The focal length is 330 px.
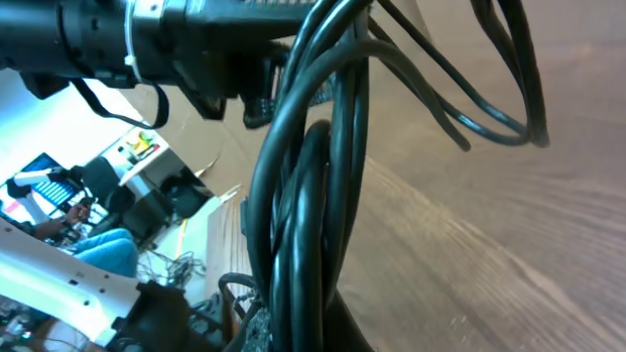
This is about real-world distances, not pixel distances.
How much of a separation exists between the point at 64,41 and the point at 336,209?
0.18m

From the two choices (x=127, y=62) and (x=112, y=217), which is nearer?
(x=127, y=62)

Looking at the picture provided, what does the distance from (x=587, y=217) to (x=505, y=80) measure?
351 millimetres

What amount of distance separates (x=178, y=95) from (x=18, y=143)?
152.86 inches

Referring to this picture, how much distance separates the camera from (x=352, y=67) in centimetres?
7.9

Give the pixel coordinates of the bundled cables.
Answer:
[323,226]

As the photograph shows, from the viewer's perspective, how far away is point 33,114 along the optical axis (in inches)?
137.85

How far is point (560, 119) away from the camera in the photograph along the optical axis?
0.45 metres

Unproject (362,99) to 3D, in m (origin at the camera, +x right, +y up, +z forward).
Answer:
(0.012, 0.019, 0.080)

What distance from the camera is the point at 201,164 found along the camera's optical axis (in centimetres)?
93.4

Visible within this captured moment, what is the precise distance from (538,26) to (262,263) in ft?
2.41

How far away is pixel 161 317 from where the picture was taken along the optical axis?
0.38m

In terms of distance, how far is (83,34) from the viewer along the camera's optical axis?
0.17 metres

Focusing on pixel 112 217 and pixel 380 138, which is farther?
pixel 112 217

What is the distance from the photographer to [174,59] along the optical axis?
160 millimetres

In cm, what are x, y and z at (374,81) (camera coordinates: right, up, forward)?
(18.7, 28.8, 99.3)

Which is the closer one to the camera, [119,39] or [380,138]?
[119,39]

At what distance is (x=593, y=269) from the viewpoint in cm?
29.4
